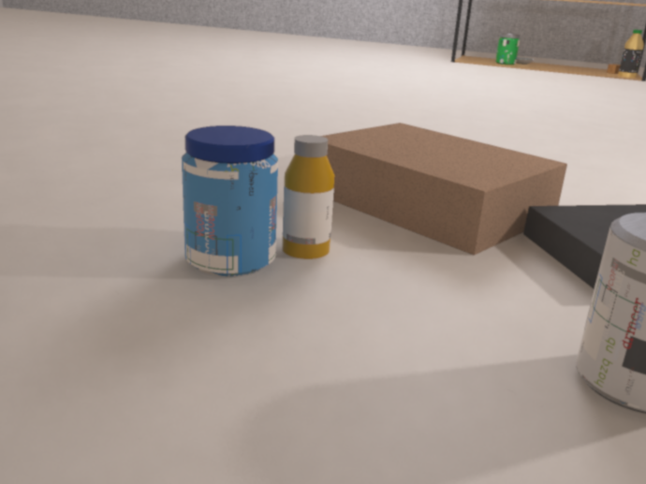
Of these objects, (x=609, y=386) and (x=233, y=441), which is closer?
(x=233, y=441)

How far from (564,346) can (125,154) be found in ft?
2.087

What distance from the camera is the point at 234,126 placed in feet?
1.736

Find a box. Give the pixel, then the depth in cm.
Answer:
[441, 183], 59.1 cm

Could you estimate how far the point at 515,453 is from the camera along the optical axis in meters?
0.334

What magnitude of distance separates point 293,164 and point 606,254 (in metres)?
0.270

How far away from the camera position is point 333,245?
58.8cm

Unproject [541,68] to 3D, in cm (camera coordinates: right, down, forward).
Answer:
(79.8, -63.3, 216.9)

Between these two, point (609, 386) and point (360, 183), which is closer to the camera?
point (609, 386)

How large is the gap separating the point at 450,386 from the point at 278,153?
0.576m

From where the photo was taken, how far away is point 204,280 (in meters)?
0.506

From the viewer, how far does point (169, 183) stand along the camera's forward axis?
735mm

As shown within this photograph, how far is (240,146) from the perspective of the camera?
471 mm

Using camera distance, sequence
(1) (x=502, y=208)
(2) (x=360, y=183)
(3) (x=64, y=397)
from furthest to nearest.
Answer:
1. (2) (x=360, y=183)
2. (1) (x=502, y=208)
3. (3) (x=64, y=397)

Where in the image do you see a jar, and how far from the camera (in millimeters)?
(229,199), 482 millimeters

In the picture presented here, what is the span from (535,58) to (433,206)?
7.506 ft

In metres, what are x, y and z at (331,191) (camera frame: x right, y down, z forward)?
(0.008, -0.046, 0.544)

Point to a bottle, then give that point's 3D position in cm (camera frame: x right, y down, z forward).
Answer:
(308, 199), at (-1.3, -3.7, 53.3)

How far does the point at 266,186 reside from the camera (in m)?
0.495

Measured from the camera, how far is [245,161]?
0.477 metres
